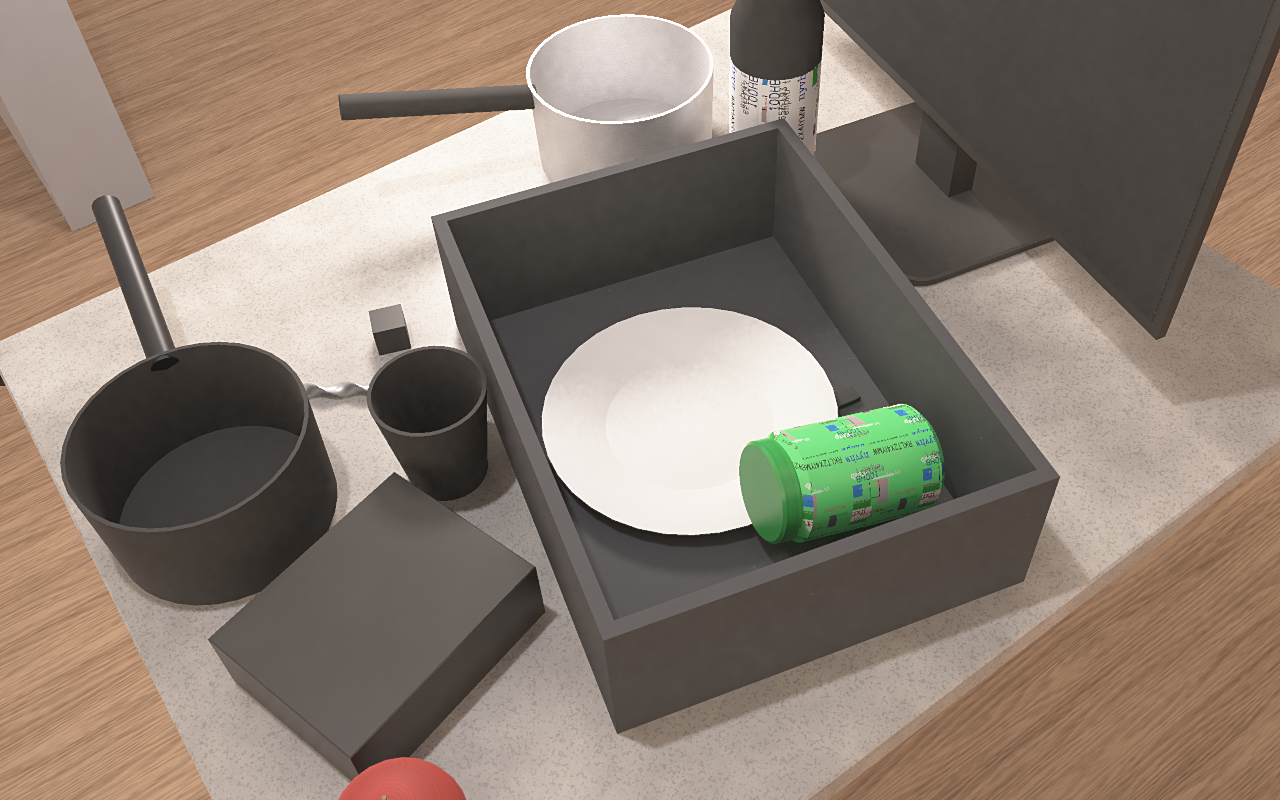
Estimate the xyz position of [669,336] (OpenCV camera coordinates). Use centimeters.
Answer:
(2.4, -5.2, 99.4)

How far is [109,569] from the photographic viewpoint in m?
0.889

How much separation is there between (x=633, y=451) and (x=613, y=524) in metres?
0.066

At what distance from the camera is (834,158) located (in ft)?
3.733

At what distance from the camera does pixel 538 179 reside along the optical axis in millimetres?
1156

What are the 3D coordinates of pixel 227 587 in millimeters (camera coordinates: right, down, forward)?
(-288, 131, 852)

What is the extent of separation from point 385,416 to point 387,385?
2.3cm

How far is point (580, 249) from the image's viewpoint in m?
1.011

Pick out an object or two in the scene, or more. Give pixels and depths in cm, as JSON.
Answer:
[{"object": "plate", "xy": [676, 414], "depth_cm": 94.9}]

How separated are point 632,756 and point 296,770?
21.5cm

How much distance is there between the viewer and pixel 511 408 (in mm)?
812

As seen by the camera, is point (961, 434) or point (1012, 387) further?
point (1012, 387)

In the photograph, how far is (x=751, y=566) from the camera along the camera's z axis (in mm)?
859

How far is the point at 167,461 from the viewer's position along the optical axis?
3.110 feet

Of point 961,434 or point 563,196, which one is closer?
point 961,434

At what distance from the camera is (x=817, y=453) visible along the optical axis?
807 millimetres

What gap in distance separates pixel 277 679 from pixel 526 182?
1.839 feet
